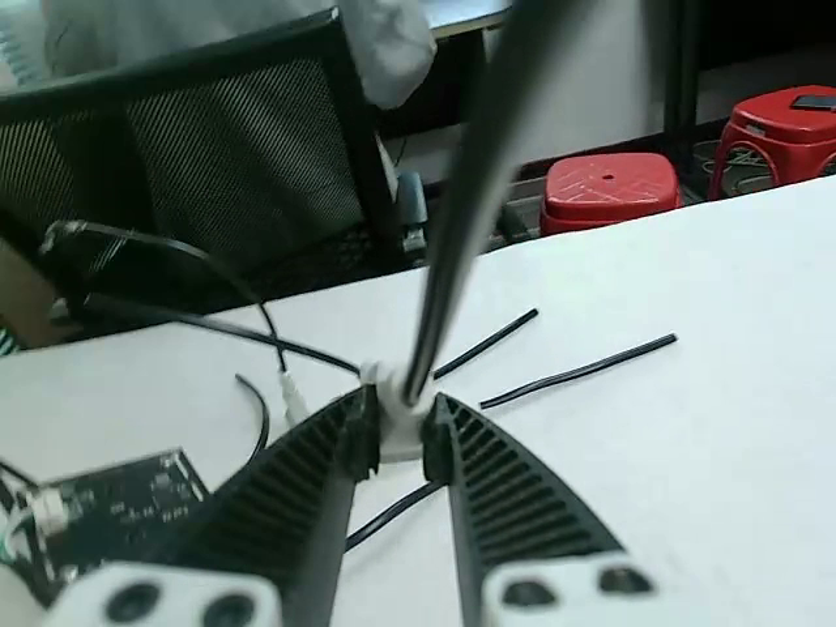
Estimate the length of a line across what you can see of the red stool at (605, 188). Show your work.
Physical size ~ 23.0 cm
Edges: (545, 198), (675, 178)
Apparent size = sqrt((675 - 545)**2 + (198 - 178)**2) = 132 px
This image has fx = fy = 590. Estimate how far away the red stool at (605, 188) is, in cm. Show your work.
Distance from the camera = focal length * physical size / apparent size = 590 * 23.0 / 132 = 102.8 cm
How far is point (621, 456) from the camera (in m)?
0.294
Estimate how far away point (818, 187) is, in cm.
45.0
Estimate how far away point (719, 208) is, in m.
0.454
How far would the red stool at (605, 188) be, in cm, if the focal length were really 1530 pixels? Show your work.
Distance from the camera = focal length * physical size / apparent size = 1530 * 23.0 / 132 = 266.6 cm
